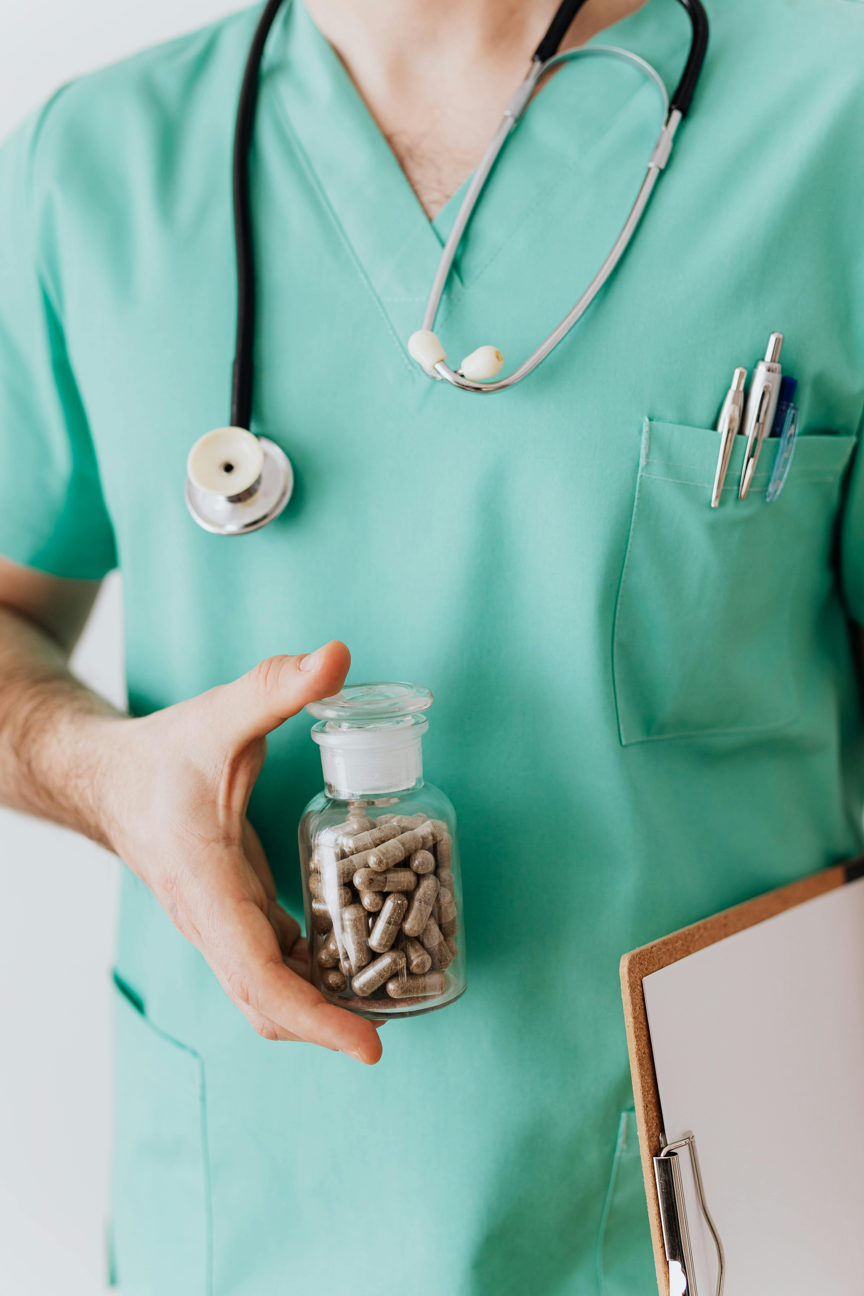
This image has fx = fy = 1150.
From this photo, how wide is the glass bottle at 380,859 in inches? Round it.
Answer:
2
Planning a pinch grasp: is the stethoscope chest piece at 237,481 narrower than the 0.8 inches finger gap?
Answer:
Nope
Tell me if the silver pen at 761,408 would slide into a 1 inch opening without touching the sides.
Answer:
Yep
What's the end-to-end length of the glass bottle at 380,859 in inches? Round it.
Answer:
5
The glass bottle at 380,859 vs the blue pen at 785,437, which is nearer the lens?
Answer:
glass bottle
